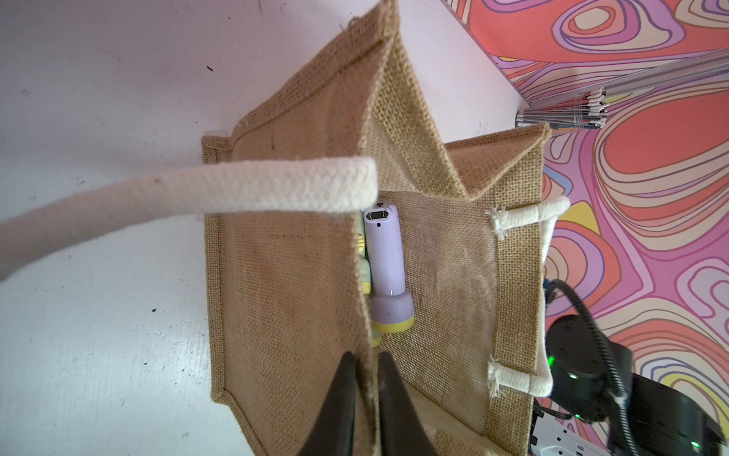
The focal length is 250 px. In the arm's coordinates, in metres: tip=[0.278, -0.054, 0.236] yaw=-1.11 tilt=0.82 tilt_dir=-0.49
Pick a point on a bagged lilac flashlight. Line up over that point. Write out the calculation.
Bagged lilac flashlight: at (384, 256)
Going straight down, the gripper lands at: (292, 317)
Offset right in the picture: about 0.130 m
Offset up in the picture: about 0.012 m
Picture right, in the arm's axes = (cos(yaw), sin(yaw)) = (cos(-1.11), sin(-1.11)) = (0.445, -0.896)
Picture up, in the arm's axes = (-sin(yaw), cos(yaw)) = (0.896, 0.445)
Move = offset right * picture right + offset up * picture up = 0.130 * (0.445, -0.896) + 0.012 * (0.896, 0.445) = (0.069, -0.111) m
Target = tip + move = (0.278, -0.054) + (0.069, -0.111) = (0.347, -0.165) m
Length of the move = sqrt(0.069^2 + (-0.111)^2) = 0.131 m
Lined up before moving (within 0.02 m)? 0.131 >= 0.02, so no
